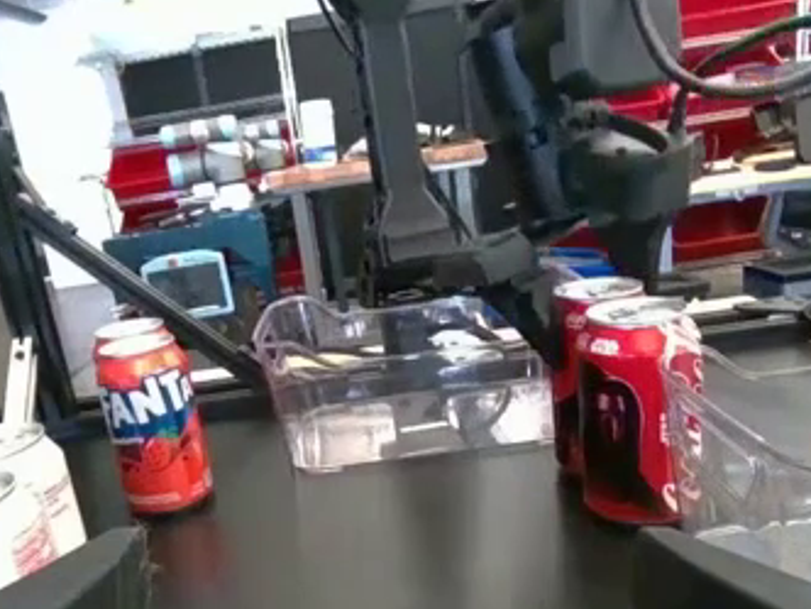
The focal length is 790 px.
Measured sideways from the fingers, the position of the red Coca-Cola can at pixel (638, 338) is 16.4 centimetres to the right.
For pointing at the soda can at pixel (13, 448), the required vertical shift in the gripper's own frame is down.
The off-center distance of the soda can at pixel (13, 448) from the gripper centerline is 16.2 centimetres to the left.
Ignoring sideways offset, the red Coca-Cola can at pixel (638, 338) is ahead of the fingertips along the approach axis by 32.7 centimetres.
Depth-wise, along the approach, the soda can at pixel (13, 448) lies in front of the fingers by 26.3 centimetres.
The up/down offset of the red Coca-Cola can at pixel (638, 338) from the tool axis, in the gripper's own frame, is 5.6 centimetres down.
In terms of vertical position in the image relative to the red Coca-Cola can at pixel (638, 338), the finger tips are further down.
